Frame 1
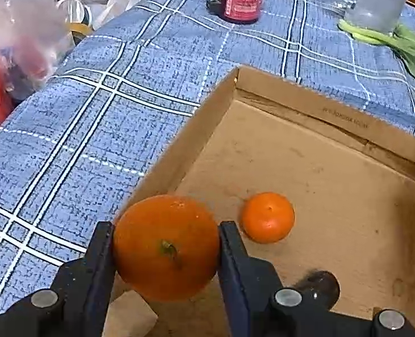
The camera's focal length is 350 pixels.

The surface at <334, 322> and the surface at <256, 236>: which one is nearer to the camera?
the surface at <334, 322>
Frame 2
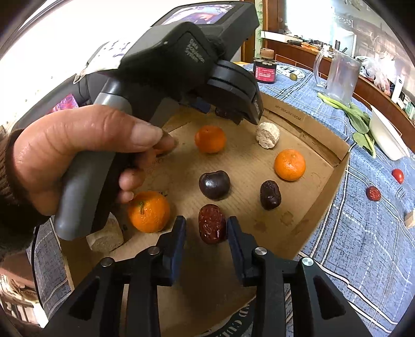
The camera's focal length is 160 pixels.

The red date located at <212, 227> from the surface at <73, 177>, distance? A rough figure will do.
about 97 mm
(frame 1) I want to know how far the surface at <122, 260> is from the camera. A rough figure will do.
about 103 mm
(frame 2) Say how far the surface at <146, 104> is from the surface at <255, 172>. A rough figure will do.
about 124 mm
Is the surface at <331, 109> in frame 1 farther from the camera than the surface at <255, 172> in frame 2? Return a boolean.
true
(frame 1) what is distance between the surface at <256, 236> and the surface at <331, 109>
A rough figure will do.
about 132 mm
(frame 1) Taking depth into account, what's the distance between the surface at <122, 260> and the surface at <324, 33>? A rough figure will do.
about 409 mm
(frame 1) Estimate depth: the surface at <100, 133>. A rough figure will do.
about 266 mm
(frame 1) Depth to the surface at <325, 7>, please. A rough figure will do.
about 466 mm
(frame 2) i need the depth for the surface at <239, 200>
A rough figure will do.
about 143 mm
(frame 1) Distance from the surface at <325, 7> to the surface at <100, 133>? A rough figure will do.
about 396 mm
